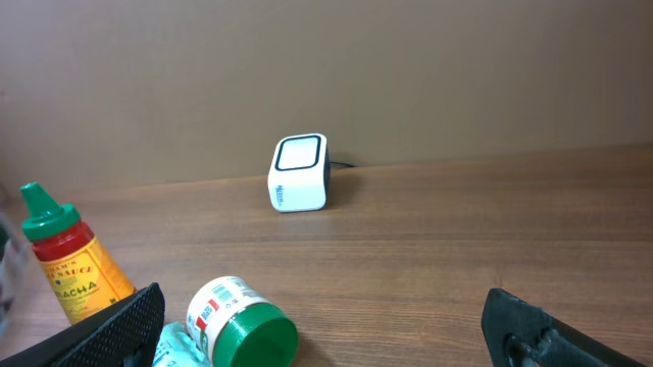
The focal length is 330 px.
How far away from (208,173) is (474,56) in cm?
55.2

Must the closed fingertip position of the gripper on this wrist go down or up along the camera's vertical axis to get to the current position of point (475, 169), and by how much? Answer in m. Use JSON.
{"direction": "up", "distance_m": 0.055}

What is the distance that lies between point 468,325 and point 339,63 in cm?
43.5

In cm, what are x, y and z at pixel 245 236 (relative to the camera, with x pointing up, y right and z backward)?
(-7.9, -11.5, -48.5)

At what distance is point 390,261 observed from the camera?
14.88 inches

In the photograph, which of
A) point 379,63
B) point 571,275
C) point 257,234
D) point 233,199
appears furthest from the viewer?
point 233,199

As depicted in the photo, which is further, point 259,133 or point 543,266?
point 259,133

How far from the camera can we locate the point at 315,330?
0.31 metres

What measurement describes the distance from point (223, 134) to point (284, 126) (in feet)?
0.42

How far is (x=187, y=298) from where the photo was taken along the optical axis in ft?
1.26

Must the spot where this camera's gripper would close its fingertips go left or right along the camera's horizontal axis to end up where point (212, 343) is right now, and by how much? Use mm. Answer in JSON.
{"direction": "left", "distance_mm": 84}

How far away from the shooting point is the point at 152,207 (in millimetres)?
642

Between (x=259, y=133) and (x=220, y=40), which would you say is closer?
(x=220, y=40)

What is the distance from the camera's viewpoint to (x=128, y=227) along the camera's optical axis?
584 millimetres

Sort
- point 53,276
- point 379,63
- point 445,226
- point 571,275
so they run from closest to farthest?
point 53,276 → point 571,275 → point 445,226 → point 379,63

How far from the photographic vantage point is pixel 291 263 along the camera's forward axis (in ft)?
1.34

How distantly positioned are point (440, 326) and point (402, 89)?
391 mm

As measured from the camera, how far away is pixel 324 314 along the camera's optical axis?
12.82 inches

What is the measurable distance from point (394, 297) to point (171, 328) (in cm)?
21.7

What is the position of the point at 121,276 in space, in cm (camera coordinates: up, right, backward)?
(-9.3, -19.9, -32.4)

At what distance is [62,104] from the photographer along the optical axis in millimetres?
701

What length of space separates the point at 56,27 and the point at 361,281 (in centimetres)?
72.9

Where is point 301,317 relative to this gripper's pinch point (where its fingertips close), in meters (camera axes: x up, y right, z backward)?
(-0.100, -0.022, -0.234)

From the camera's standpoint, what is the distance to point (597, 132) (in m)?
0.53

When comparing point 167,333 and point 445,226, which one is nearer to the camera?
point 167,333

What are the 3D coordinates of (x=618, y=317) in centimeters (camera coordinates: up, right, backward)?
(-11.0, 24.0, -26.7)

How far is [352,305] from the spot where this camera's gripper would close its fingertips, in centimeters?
25.3
